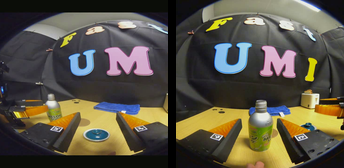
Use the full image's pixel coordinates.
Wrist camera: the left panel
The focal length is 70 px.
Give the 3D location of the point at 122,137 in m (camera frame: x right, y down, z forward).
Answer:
(0.127, 0.222, 0.147)

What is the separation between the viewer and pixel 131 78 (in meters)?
0.415

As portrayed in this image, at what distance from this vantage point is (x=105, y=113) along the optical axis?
413 mm

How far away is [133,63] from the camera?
0.380 metres

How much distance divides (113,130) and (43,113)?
0.458 metres

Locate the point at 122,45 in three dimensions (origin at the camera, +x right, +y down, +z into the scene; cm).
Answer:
(26.4, -33.9, 39.0)

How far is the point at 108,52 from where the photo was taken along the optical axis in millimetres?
475

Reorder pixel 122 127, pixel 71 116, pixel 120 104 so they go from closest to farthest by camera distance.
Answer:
pixel 122 127
pixel 71 116
pixel 120 104

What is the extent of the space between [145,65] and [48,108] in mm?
612

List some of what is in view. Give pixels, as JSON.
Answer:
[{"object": "round teal teacup lid", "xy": [96, 135]}]

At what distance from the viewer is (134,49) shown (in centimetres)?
34.3

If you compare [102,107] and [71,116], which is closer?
[71,116]

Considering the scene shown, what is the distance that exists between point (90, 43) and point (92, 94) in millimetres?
573

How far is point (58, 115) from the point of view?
0.232 metres

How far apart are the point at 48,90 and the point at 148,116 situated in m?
0.984

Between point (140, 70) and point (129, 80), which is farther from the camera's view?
point (129, 80)

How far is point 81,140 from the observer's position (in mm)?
170

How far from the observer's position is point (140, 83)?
379 millimetres
